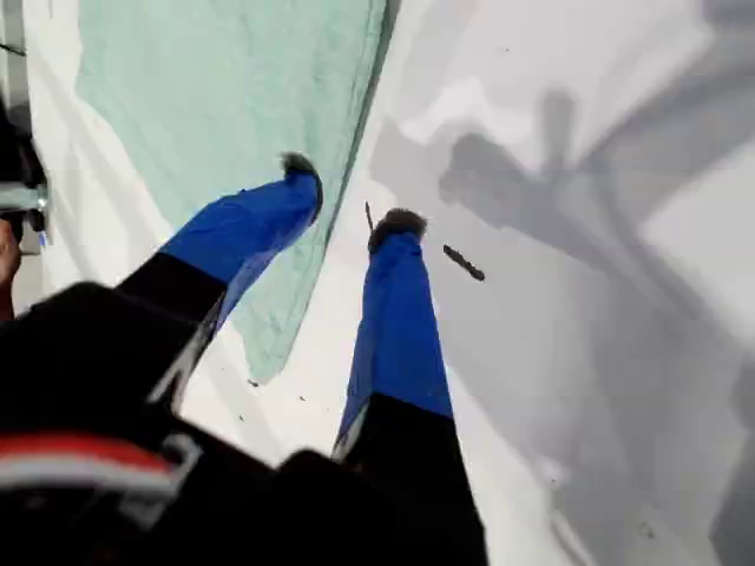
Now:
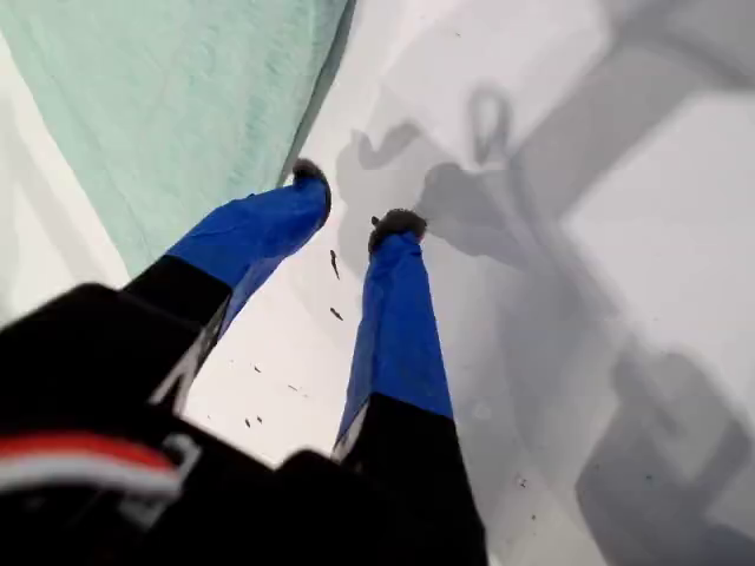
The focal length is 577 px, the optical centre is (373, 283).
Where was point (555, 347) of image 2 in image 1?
[640, 357]
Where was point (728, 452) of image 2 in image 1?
out of view
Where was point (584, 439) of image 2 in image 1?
[694, 468]
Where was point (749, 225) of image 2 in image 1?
out of view
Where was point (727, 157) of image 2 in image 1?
out of view
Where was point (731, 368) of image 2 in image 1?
out of view
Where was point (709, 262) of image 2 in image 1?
out of view
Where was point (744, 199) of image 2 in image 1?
out of view
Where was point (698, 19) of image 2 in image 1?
out of view
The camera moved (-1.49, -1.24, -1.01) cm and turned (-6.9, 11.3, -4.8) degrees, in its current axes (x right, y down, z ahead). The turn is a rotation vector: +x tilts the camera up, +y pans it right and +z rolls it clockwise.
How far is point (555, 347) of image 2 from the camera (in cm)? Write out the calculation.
Match in image 1: (640, 357)
Lens distortion: small
With the camera's turn undone = (640, 357) rotated by (6.9, -11.3, 4.8) degrees = (506, 300)
Parallax in x = 506 − 555 = -49 px
Pixels from centre = 506 − 373 = 133 px
Depth = (focal length × move right − pixels from centre × move ahead) / parallax = (577 × (-1.49) − 133 × (-1.01)) / (-49) = (-859.73 − (-134.33)) / (-49) = -725.4 / (-49) = 14.8 cm
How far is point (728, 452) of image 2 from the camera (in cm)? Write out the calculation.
Match in image 1: out of view, so can't triangulate
Depth ≈ 13.0 cm
